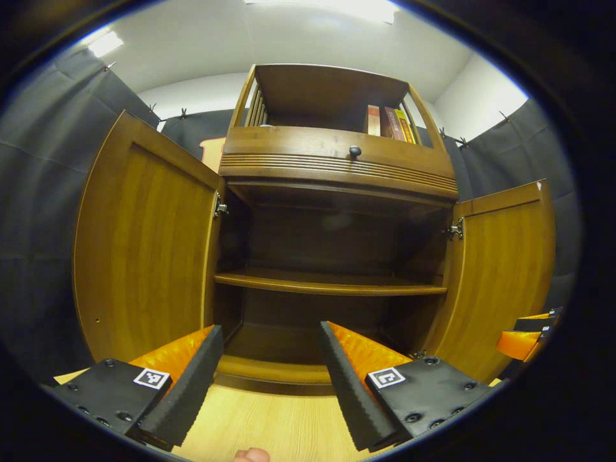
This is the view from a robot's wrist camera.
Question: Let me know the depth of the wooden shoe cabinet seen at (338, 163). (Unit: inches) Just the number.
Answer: 14.8

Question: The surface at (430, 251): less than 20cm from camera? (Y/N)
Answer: N

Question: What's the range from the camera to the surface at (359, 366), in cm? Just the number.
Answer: 9.2

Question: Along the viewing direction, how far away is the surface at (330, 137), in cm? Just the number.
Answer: 38.9

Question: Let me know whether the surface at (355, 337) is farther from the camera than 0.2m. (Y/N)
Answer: N

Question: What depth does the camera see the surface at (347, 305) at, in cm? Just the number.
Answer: 72.7

